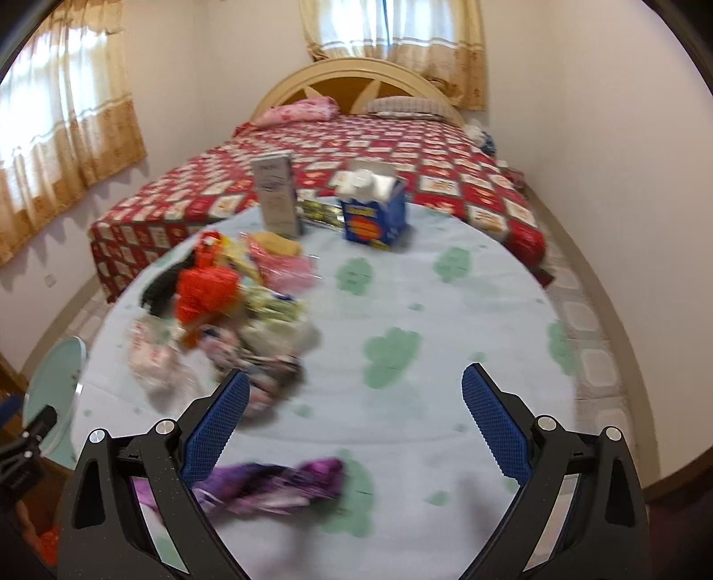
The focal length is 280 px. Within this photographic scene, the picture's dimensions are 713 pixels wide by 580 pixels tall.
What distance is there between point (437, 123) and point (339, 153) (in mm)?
1124

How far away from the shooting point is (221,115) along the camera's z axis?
2.210 meters

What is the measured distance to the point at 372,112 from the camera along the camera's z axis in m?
1.751

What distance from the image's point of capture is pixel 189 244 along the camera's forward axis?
0.411m

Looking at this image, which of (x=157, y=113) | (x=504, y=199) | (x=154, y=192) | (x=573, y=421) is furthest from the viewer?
(x=157, y=113)

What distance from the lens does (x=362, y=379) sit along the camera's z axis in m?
0.222

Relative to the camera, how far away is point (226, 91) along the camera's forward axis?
2.035m

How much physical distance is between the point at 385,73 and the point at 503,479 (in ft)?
8.218

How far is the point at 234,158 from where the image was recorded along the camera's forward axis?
104.8 cm

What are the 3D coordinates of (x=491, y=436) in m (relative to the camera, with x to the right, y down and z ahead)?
(0.048, 0.049, 0.077)

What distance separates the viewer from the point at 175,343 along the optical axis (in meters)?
0.261

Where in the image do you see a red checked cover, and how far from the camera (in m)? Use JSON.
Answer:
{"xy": [357, 147], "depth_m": 0.909}

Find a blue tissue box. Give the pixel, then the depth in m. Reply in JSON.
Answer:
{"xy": [374, 219], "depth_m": 0.344}

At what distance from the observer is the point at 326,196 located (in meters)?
0.519

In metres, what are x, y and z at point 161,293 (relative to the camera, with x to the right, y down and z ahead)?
(-0.235, 0.001, 0.280)

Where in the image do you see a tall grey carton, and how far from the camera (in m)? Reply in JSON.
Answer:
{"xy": [279, 196], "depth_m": 0.370}

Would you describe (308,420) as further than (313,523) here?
Yes

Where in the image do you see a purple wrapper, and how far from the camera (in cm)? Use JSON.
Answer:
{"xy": [276, 486], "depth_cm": 13.5}

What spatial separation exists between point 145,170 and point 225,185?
1.929 meters

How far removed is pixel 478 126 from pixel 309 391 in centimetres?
249.0

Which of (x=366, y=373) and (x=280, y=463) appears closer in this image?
(x=280, y=463)
